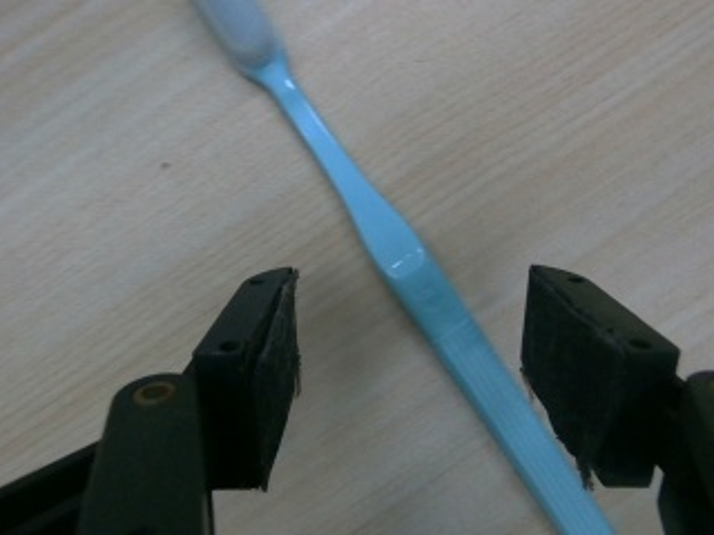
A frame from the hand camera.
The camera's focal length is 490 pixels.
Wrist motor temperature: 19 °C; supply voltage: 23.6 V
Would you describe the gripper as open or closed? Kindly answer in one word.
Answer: Open
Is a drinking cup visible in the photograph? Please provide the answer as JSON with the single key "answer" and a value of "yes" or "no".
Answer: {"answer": "no"}
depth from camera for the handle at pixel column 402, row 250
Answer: 120 mm
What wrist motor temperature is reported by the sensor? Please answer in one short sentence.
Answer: The reported wrist motor temperature is 19 °C.
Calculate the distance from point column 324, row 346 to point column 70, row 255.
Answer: 65 mm
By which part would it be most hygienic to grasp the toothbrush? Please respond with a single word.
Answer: Handle
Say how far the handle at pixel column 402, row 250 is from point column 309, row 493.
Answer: 70 mm
